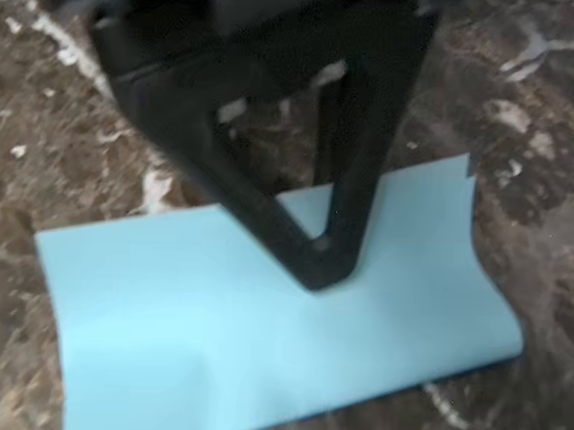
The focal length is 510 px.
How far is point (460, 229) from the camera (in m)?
0.156
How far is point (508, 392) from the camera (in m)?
0.137
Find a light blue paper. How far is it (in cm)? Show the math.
Location: (201, 351)
Edges: (60, 350), (483, 273)
Apparent size = sqrt((483 - 60)^2 + (350 - 273)^2) = 430 px
True size: about 12.3 cm
Distance = focal length * true size / apparent size = 510 * 12.3 / 430 = 14.6 cm
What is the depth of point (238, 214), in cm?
11.4
